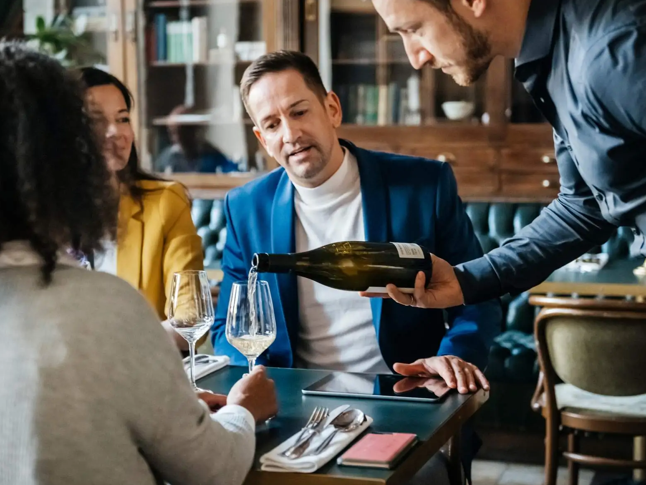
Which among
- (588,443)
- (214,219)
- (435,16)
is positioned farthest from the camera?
(214,219)

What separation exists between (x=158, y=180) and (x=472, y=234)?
783 mm

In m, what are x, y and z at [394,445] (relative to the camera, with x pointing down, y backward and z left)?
(0.26, -1.22, -0.09)

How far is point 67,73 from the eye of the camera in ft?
3.59

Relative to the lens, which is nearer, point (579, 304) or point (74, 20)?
point (579, 304)

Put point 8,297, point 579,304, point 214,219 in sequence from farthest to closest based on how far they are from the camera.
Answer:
point 214,219 > point 579,304 > point 8,297

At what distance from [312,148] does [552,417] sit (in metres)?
1.25

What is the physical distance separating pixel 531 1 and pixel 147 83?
3694mm

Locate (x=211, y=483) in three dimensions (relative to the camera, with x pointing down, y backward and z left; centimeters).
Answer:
(28, -111, 13)

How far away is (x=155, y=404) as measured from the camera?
1027mm

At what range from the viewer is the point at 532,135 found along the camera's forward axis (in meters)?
4.29

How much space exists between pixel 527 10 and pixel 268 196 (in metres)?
0.81

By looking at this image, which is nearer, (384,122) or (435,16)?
(435,16)

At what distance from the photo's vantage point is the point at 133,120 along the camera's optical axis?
4.86 m

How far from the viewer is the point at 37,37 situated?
5.00 m

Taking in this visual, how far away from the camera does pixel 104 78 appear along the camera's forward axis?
7.36ft

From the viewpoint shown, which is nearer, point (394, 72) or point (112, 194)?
point (112, 194)

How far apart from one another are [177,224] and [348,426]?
40.8 inches

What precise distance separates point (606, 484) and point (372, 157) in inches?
68.9

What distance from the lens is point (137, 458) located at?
3.45ft

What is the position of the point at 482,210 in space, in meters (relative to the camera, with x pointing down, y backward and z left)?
(-0.14, -4.07, -0.68)

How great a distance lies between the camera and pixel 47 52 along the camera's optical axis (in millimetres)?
1139

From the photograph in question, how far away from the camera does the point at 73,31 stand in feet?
16.3
